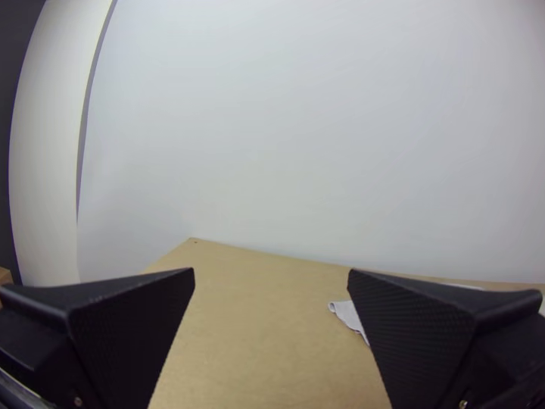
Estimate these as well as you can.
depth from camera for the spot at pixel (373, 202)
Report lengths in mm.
544

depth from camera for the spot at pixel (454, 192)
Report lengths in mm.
521

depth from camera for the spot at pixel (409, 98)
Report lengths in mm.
499

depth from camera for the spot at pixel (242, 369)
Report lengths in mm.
230

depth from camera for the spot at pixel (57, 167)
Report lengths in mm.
623

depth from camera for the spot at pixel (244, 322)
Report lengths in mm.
313

